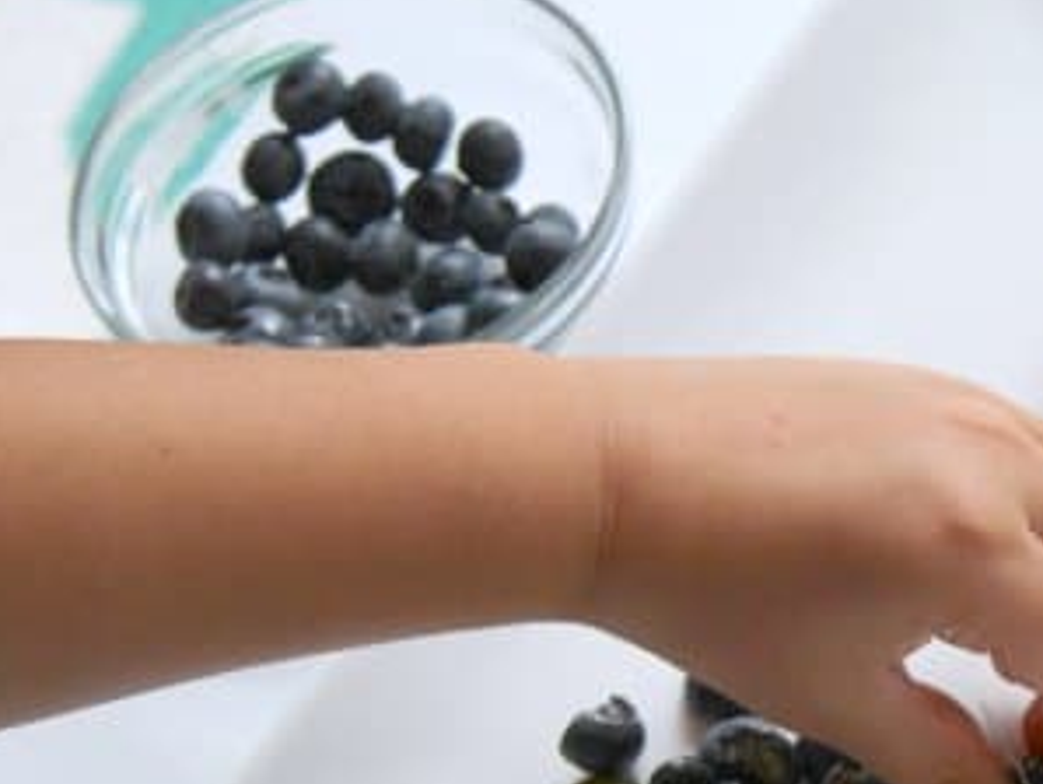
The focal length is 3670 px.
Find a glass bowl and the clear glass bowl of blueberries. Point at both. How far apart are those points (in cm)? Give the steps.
Glass bowl: pixel (358, 36), depth ≈ 70.3 cm
Clear glass bowl of blueberries: pixel (362, 169), depth ≈ 65.8 cm
Difference in the image plane ≈ 3.1 cm
Depth difference = 70.3 - 65.8 = 4.5 cm
Straight-line distance = sqrt(difference in the image plane^2 + depth difference^2) = sqrt(3.1^2 + 4.5^2) = 5.5 cm
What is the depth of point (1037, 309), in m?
0.631
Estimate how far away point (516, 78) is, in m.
0.690
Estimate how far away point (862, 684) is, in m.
0.535
